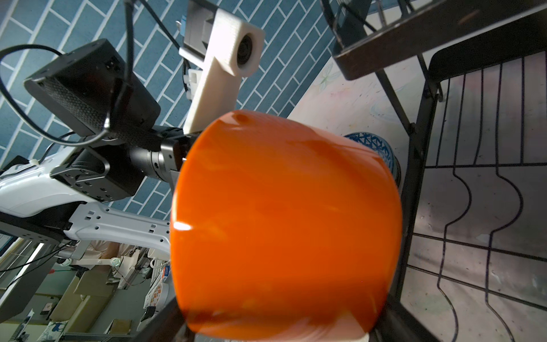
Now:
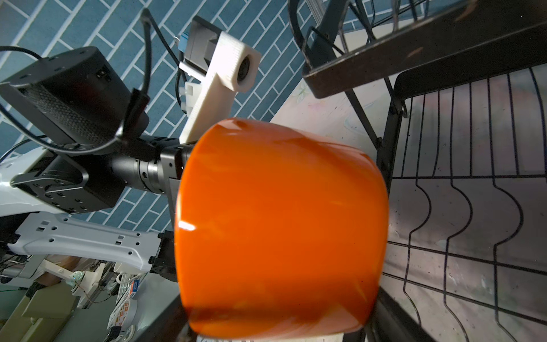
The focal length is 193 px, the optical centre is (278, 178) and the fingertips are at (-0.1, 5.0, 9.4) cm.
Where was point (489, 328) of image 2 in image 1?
[540, 332]
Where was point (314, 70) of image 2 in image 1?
[346, 49]
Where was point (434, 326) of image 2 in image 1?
[473, 326]
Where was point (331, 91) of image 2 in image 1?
[364, 71]
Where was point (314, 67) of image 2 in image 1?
[346, 46]
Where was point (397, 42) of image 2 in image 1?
[446, 6]
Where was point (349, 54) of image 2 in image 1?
[387, 27]
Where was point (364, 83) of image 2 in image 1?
[403, 59]
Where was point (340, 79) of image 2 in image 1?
[376, 57]
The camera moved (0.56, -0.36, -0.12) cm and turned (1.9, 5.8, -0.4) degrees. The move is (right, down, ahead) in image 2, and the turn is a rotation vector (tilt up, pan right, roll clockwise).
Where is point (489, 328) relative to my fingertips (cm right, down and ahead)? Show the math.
Match in image 1: (540, 332)
Lens distortion: small
Corrected for the turn = (540, 332) rotated by (-1.9, -5.8, 0.4) degrees = (496, 325)
Parallax in x = 496 − 489 = 7 px, too small to triangulate
Estimated depth ≈ 17.9 cm
Right of the camera ≈ 19.8 cm
Down from the camera ≈ 13.1 cm
Offset = (right, down, depth) − fingertips = (19.8, 13.1, 17.9) − (-0.1, 5.0, 9.4) = (19.9, 8.1, 8.5) cm
Between the fingers? no
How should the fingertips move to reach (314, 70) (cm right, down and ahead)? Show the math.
Match in image 1: (346, 49)
Lens distortion: small
Corrected for the turn = (346, 49) rotated by (-1.9, -5.8, 0.4) degrees = (324, 62)
Parallax in x = 324 − 314 = 10 px
Pixels from centre = 324 − 278 = 46 px
Depth = (focal length × move right − pixels from centre × move ahead) ÷ parallax = (193 × 0.56 − 46 × (-0.12)) ÷ 10 = (108.08 − (-5.52)) ÷ 10 = 113.6 ÷ 10 = 11.4 cm
Right of the camera ≈ 2.2 cm
Down from the camera ≈ -6.0 cm
Offset = (right, down, depth) − fingertips = (2.2, -6.0, 11.4) − (-0.1, 5.0, 9.4) = (2.3, -11.0, 2.0) cm
Between the fingers? no
